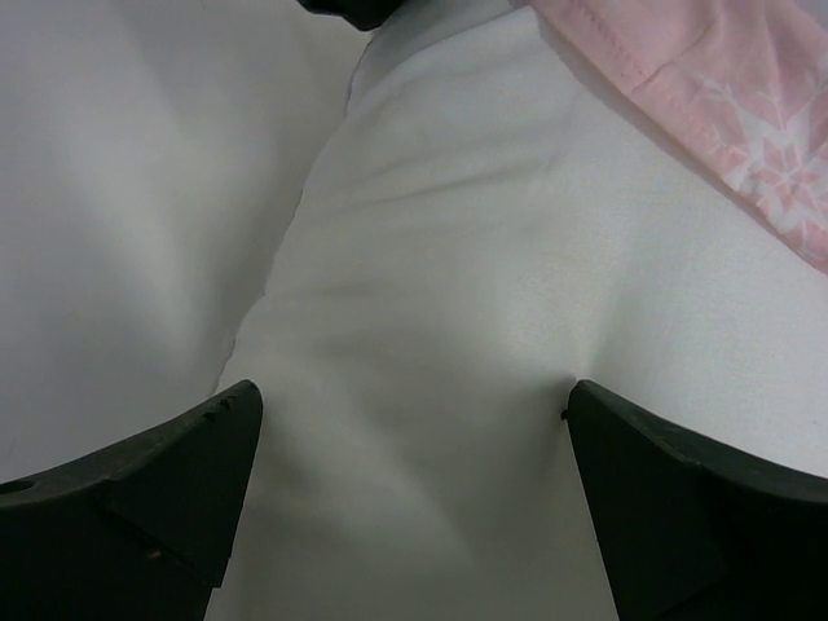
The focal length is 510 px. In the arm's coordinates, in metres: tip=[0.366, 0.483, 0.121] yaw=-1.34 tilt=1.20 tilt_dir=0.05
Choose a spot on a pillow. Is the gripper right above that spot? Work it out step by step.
Pillow: pixel (427, 298)
Where the gripper would land: (413, 393)
Error right in the picture ≈ 0.001 m
Error up in the picture ≈ 0.027 m
Picture right, in the arm's axes = (cos(yaw), sin(yaw)) = (cos(-1.34), sin(-1.34)) = (0.229, -0.973)
Picture up, in the arm's axes = (-sin(yaw), cos(yaw)) = (0.973, 0.229)
Move = error right × picture right + error up × picture up = 0.001 × (0.229, -0.973) + 0.027 × (0.973, 0.229) = (0.026, 0.005) m
New position = tip + move = (0.366, 0.483) + (0.026, 0.005) = (0.392, 0.488) m
Length of the move = √(0.026² + 0.005²) = 0.026 m
Lined up (within 0.02 m)? 0.026 ≥ 0.02, so no
